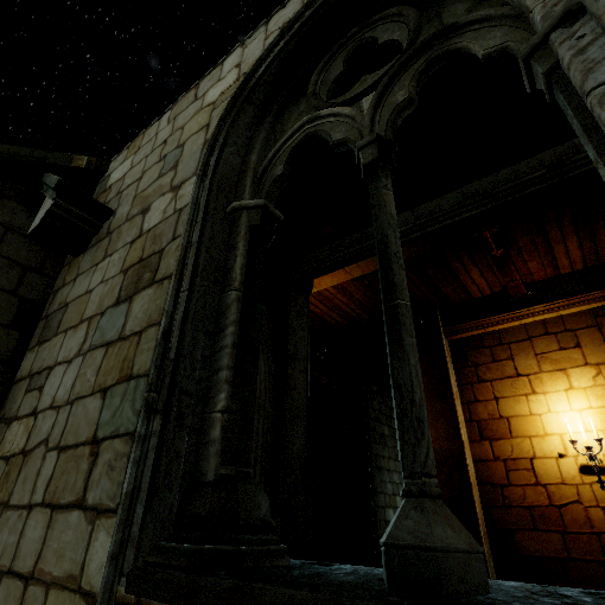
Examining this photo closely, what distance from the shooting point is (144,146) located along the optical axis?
455 centimetres

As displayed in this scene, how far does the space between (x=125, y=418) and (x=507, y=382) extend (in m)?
7.33

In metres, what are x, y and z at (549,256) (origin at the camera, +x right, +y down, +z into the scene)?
(4.45, -0.85, 7.01)

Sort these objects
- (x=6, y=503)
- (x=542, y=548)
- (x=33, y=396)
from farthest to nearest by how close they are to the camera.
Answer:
(x=542, y=548)
(x=33, y=396)
(x=6, y=503)

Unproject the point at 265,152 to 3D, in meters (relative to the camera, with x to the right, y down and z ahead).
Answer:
(-0.32, -1.27, 3.12)

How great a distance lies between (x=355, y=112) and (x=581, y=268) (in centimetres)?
686

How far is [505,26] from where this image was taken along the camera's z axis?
6.90 feet

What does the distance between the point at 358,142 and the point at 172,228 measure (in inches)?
62.8

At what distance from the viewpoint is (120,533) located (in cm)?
180

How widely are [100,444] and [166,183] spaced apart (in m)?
2.33

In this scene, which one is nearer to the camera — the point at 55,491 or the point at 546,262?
the point at 55,491

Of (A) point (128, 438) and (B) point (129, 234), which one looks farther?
(B) point (129, 234)

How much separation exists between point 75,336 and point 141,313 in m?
1.06

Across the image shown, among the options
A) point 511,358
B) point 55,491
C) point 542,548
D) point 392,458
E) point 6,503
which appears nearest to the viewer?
point 55,491

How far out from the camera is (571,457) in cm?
658

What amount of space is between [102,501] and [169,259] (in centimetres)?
158

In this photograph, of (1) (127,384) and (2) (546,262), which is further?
(2) (546,262)

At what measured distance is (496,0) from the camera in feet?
7.21

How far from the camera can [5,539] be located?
2.54 meters

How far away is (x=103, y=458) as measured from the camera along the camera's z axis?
7.27 ft

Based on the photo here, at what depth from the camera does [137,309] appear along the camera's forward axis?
9.10ft

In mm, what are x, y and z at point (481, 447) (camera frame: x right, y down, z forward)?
(3327, 2701, 7393)

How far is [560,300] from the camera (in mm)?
7312
